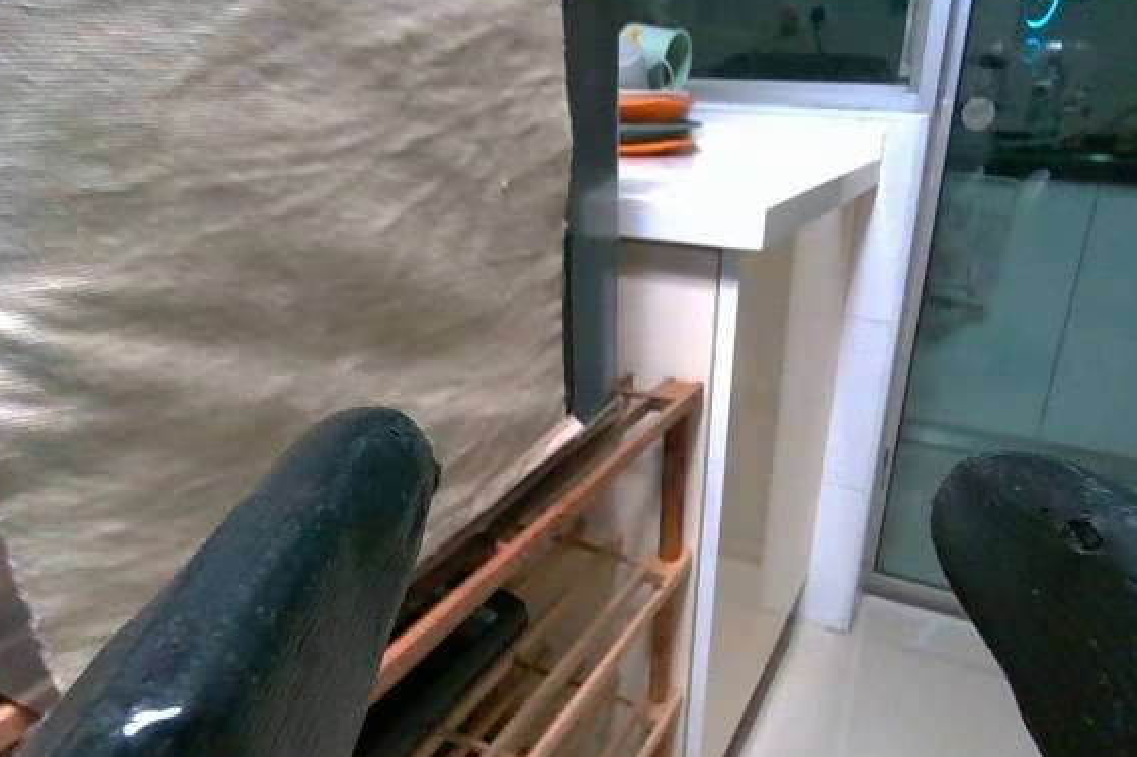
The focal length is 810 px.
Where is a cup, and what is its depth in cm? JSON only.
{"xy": [664, 45], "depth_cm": 92.7}
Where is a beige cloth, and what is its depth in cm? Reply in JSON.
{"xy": [274, 144], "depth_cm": 29.0}
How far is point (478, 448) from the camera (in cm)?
43.6
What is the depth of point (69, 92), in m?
0.234
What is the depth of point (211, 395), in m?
0.287
